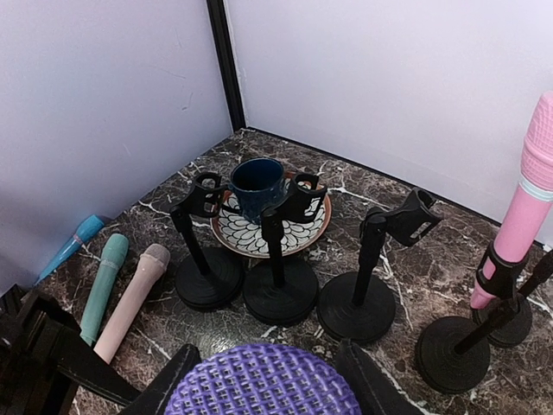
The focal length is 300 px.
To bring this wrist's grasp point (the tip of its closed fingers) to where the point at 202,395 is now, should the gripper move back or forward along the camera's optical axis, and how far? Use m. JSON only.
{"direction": "back", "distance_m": 0.032}

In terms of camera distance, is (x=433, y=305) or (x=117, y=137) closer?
(x=433, y=305)

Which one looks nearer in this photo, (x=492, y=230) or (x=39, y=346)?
(x=39, y=346)

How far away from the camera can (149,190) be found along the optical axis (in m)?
0.701

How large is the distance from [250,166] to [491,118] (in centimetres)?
43.1

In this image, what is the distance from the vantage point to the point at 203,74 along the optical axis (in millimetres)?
684

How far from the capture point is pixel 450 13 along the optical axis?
32.7 centimetres

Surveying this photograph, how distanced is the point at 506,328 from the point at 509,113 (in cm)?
33.1

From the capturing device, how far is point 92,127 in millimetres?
520

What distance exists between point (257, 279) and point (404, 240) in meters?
0.231

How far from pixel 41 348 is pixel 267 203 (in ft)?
1.286

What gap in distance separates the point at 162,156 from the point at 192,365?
2.226 ft

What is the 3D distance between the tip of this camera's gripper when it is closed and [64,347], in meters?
0.099

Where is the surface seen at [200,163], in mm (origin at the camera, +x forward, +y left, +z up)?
(690, 162, 105)

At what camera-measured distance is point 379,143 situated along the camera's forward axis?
57.6 cm

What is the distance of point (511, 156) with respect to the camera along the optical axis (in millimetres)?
388

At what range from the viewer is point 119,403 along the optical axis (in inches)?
4.34

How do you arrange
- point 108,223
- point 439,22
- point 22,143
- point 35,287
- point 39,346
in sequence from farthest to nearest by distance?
point 108,223, point 35,287, point 22,143, point 439,22, point 39,346

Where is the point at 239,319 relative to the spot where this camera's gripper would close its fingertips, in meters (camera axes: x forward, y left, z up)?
(0.305, 0.041, -0.106)

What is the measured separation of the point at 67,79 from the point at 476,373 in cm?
80.5

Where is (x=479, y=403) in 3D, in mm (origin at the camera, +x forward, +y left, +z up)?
(254, -269, -250)

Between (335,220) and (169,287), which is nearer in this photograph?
(169,287)

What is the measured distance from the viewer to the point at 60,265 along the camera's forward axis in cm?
50.3

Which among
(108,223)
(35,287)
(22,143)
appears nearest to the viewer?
(22,143)

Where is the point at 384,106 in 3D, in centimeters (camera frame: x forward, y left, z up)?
(51.7, -22.4, 19.4)

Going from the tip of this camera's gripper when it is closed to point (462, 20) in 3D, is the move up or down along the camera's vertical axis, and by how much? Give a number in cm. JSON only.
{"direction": "up", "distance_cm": 33.8}

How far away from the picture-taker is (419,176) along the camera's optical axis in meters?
0.554
